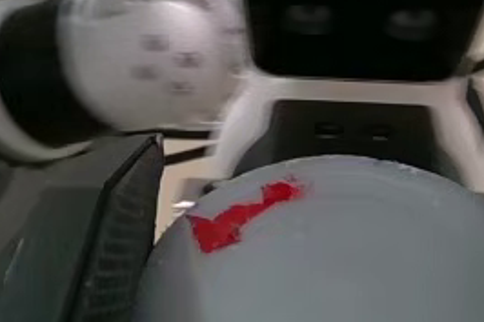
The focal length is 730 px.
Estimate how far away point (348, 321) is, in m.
0.076
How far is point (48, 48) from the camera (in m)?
0.249
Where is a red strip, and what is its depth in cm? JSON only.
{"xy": [215, 233], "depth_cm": 8.6}
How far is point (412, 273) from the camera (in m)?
0.080
